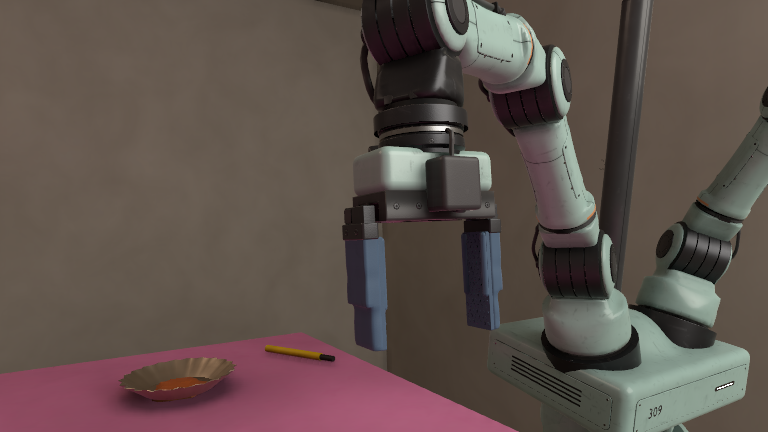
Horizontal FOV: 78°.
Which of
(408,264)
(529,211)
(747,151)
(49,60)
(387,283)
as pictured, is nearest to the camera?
(747,151)

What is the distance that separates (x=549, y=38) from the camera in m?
2.100

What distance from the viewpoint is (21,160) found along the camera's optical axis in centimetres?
238.3

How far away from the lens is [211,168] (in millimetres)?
2836

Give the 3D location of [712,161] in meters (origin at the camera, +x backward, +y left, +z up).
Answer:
(-1.539, -1.059, 0.176)

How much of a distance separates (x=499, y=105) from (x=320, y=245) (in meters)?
2.647

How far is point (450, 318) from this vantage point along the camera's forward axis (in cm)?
273.0

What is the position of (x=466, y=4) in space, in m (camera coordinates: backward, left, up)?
(-0.351, -0.061, 0.155)

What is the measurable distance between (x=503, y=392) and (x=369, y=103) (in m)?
2.085

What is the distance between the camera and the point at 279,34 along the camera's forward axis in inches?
121.60

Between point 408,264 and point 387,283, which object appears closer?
point 408,264

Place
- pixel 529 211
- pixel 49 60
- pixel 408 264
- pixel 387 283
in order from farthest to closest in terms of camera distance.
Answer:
pixel 387 283 → pixel 408 264 → pixel 49 60 → pixel 529 211

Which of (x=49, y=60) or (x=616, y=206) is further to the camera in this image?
(x=49, y=60)

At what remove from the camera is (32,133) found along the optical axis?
241.1cm

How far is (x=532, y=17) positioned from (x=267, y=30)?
168.9cm

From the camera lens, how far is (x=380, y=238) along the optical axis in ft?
1.040

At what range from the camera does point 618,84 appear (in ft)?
2.872

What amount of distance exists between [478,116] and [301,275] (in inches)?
58.48

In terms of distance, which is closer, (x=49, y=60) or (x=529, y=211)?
(x=529, y=211)

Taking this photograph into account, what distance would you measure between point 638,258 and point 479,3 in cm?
160.7

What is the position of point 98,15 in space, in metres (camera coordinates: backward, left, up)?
(-2.583, 1.543, 1.084)

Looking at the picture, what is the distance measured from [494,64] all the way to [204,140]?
2.660m

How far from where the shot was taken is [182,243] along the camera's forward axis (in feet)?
8.975
